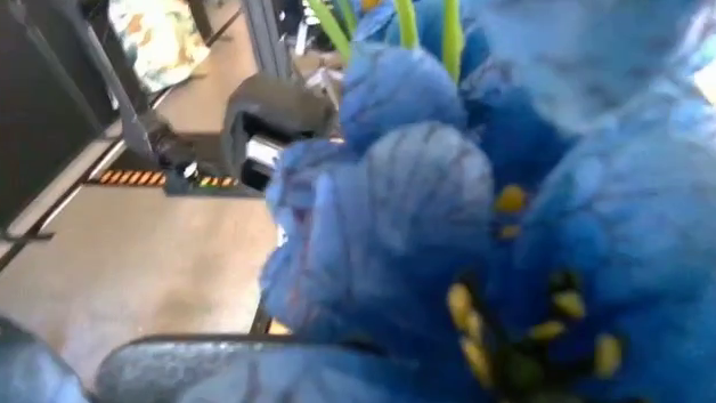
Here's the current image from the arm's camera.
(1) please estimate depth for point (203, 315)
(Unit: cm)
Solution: 148.6 cm
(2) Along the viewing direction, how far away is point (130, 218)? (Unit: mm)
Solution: 1907 mm
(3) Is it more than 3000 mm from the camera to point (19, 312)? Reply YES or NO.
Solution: NO
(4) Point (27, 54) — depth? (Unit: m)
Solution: 2.031 m
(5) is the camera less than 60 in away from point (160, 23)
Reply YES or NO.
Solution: NO
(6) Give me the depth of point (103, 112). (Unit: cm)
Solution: 255.3 cm
